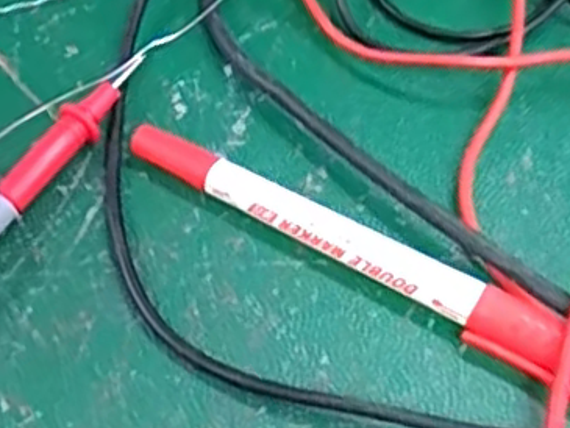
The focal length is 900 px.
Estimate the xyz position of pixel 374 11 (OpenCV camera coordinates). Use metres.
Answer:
(0.027, -0.062, 0.280)

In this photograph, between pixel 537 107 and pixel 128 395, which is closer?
pixel 128 395

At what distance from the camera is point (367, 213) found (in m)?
0.240

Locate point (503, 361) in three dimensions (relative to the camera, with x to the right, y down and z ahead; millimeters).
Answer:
(50, 34, 210)

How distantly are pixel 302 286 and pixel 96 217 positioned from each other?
59 millimetres

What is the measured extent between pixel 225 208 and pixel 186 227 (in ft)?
0.038

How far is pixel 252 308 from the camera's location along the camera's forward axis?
223mm

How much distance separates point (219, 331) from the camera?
219 millimetres

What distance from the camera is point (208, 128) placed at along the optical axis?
254 mm

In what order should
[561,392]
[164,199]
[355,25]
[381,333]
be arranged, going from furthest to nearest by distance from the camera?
[355,25]
[164,199]
[381,333]
[561,392]

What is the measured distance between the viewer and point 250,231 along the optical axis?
0.776ft

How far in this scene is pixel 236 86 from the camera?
26.3 centimetres

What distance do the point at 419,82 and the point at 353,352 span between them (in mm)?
86

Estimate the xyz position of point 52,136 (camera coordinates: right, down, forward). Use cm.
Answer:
(-6.3, -2.1, 24.2)

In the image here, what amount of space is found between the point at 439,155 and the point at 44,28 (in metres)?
0.127

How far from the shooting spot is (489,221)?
9.31 inches

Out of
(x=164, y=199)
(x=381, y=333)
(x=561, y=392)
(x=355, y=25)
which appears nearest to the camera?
(x=561, y=392)

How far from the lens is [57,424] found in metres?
0.206

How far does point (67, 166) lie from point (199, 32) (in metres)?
0.059

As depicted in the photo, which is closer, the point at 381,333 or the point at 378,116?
the point at 381,333

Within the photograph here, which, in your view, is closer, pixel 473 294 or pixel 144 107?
pixel 473 294

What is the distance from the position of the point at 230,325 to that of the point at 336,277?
0.030 m

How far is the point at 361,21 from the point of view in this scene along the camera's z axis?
0.277m
